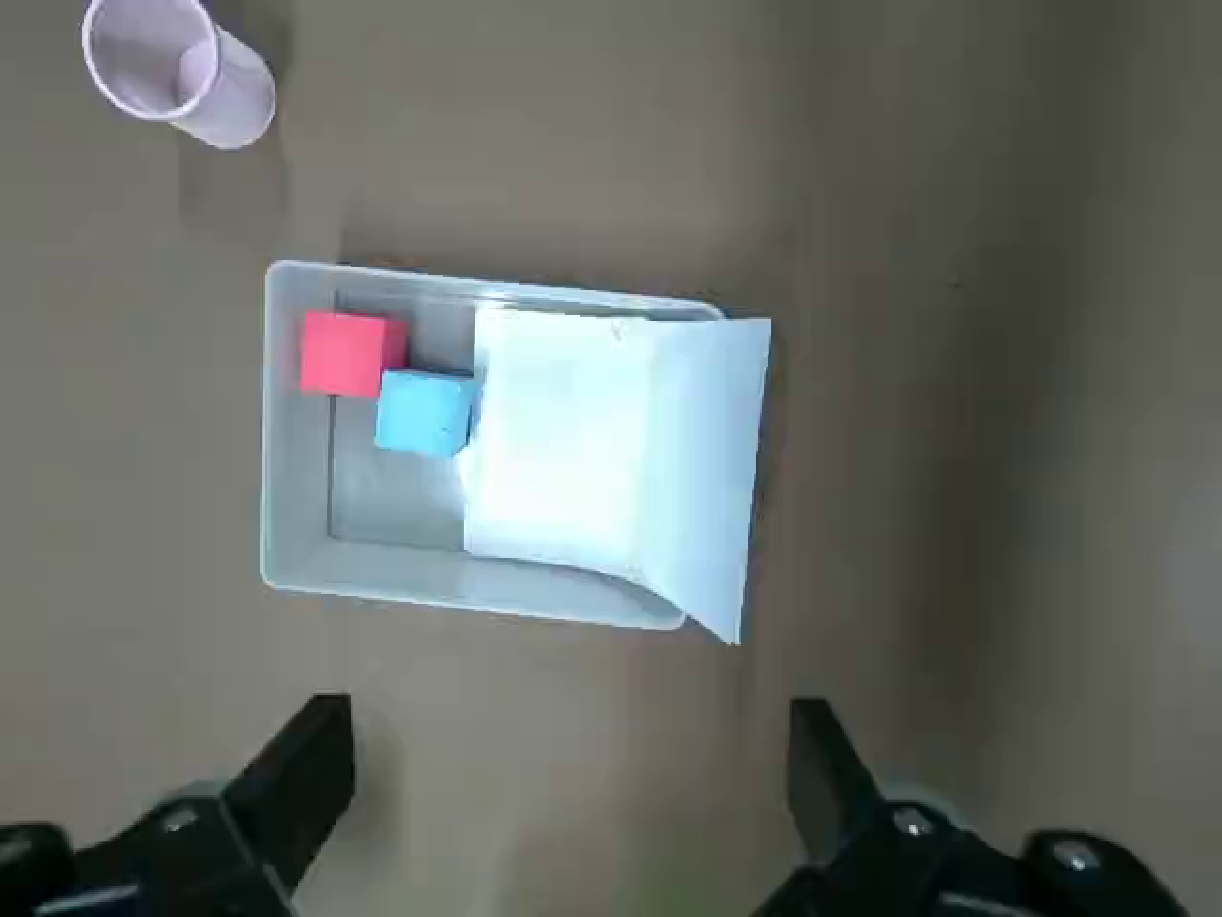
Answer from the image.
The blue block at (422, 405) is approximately 0.070m in width.
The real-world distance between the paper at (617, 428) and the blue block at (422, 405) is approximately 0.162m.
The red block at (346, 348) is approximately 0.080m in width.
